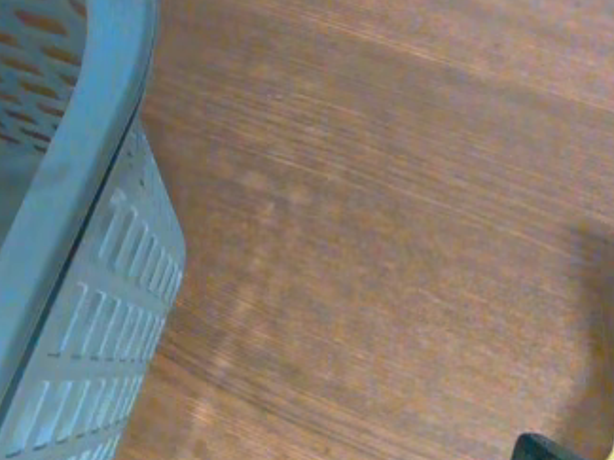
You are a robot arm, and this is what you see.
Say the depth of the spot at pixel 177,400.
404 mm
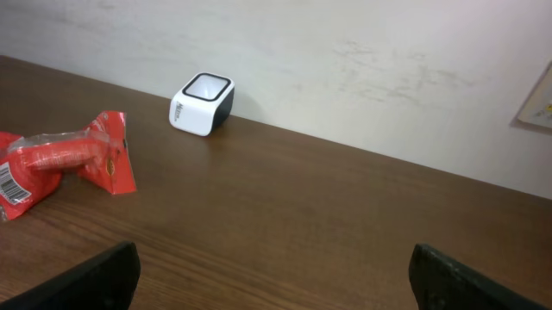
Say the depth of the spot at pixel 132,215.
331 mm
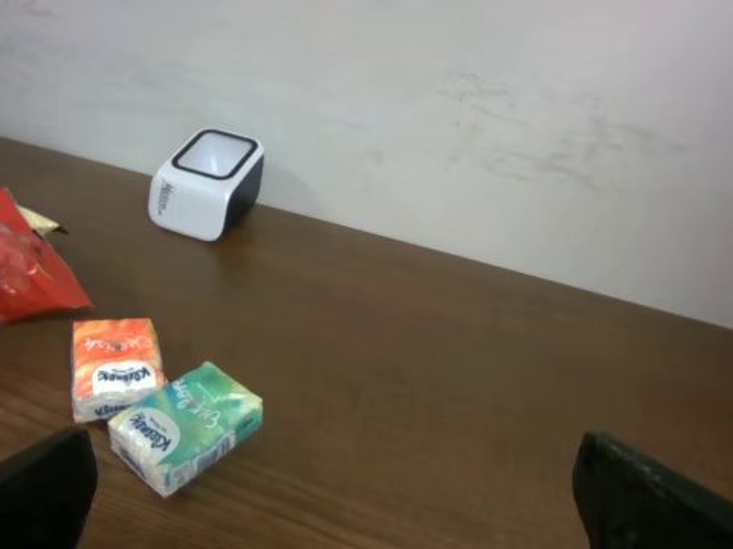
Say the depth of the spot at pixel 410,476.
318 mm
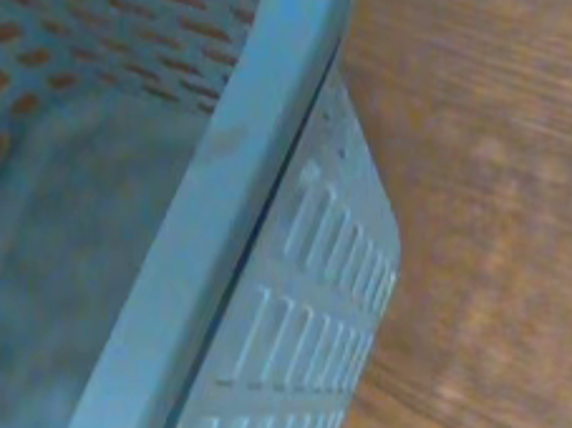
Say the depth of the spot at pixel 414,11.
468 mm
